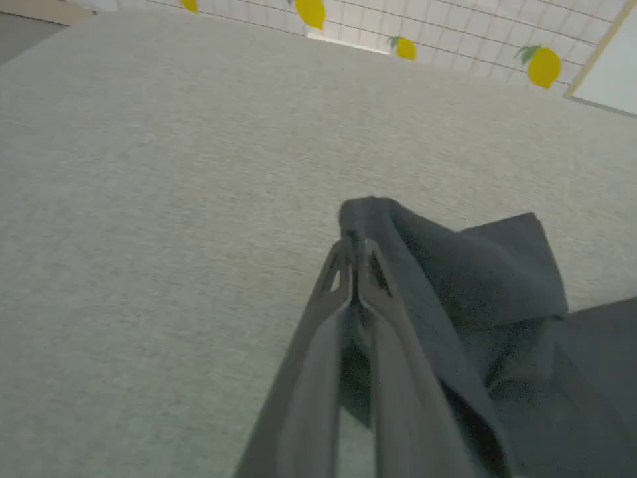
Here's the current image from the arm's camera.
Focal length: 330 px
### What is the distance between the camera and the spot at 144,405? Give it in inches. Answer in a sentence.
Along the camera's viewing axis, the spot at 144,405 is 6.1 in out.

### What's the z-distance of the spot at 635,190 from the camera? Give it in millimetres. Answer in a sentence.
Measured from the camera, the spot at 635,190 is 255 mm away.

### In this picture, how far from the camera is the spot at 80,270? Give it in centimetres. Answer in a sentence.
In this image, the depth of the spot at 80,270 is roughly 18.9 cm.

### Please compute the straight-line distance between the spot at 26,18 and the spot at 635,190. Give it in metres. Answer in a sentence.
The Euclidean distance from the spot at 26,18 to the spot at 635,190 measures 1.541 m.

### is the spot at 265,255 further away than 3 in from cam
Yes.

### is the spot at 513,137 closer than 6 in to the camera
No.

